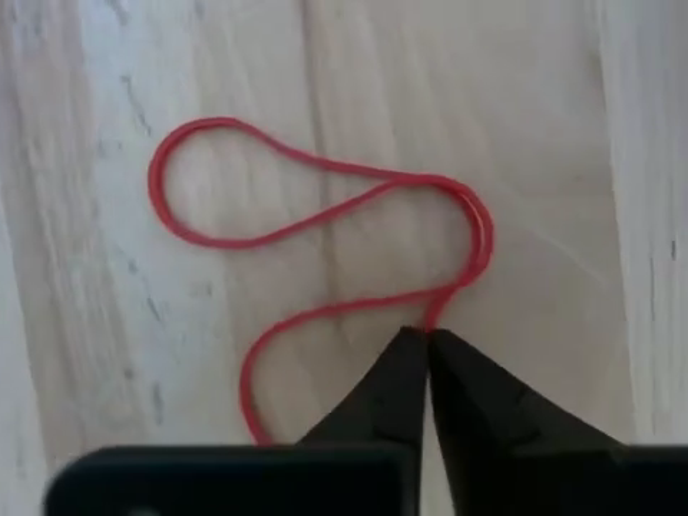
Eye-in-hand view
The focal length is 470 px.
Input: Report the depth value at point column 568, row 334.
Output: About 10.6 centimeters.
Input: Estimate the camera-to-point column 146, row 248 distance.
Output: About 10.8 centimeters.
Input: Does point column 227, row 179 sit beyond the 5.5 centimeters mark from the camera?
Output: Yep.
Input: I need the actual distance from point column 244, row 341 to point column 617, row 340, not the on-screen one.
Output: About 8.8 centimeters.
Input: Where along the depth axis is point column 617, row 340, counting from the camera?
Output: About 10.5 centimeters.
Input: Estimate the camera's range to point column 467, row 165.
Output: About 10.4 centimeters.
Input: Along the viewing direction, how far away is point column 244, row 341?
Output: About 10.9 centimeters.
